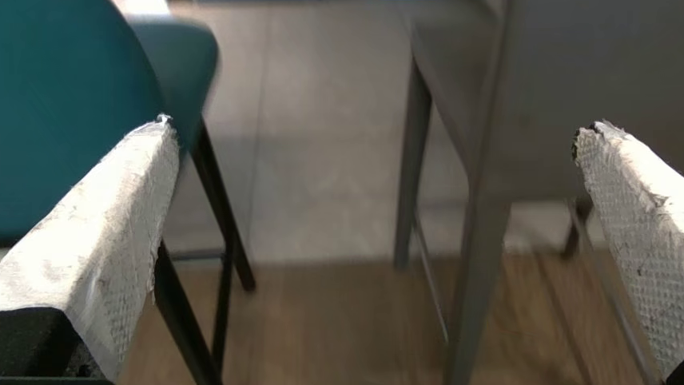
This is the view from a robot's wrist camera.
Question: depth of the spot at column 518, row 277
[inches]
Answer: 46.1in

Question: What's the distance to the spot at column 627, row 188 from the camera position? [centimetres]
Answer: 10.4cm

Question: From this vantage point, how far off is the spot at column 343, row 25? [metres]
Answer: 2.265m

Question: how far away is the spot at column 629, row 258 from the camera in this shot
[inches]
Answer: 4.1in

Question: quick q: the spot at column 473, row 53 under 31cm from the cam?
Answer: no

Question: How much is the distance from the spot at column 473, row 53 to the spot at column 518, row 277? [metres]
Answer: 0.614m

